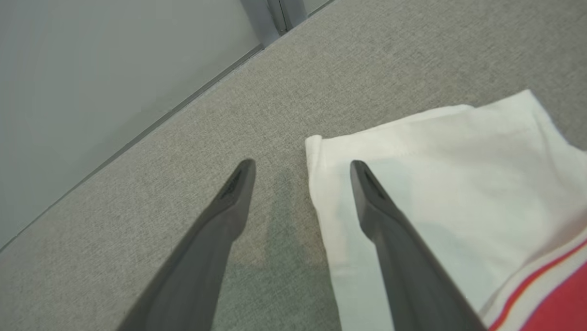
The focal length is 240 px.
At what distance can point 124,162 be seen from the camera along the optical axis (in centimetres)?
18.6

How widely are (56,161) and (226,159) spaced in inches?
19.75

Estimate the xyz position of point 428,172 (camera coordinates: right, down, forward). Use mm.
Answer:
(74, 4, 129)

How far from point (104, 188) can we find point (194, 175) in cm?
8.1

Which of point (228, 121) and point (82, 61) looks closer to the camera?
point (228, 121)

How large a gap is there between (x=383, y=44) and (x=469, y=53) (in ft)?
0.180

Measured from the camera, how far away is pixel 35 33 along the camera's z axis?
0.273m

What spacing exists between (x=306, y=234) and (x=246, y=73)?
0.424ft

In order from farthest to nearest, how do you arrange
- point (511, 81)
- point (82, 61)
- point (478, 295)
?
point (82, 61), point (511, 81), point (478, 295)

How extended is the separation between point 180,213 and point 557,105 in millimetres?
238

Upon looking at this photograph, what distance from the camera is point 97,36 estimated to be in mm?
319

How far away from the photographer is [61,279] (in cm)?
16.4

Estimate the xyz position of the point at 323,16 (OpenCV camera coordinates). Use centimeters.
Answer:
(2.4, -12.2, 18.7)

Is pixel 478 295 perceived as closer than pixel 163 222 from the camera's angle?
Yes

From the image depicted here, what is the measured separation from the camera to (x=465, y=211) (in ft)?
0.390

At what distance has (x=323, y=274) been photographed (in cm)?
13.0

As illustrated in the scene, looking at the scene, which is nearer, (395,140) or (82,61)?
(395,140)

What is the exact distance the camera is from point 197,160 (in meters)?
0.167

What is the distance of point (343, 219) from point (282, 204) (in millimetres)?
37

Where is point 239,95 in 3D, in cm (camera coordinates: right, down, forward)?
(-4.1, -5.3, 17.8)

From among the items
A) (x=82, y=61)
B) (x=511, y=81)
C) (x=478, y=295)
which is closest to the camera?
(x=478, y=295)

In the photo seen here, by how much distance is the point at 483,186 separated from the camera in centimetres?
12.0

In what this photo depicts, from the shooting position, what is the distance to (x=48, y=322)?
0.515ft
